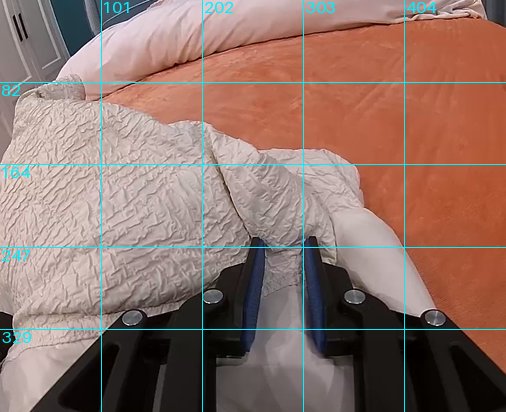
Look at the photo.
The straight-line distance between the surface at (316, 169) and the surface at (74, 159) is 13.1 cm.
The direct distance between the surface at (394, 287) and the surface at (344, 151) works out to 14.8 cm.
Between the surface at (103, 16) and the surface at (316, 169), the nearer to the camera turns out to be the surface at (316, 169).
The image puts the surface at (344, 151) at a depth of 21.7 cm.
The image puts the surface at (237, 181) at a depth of 11.9 cm.
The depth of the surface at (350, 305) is 7.4 cm.
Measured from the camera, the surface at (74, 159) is 10.7 cm away.
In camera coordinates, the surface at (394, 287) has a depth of 9.5 cm.
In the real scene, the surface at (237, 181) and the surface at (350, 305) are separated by 7.1 cm, point to point.
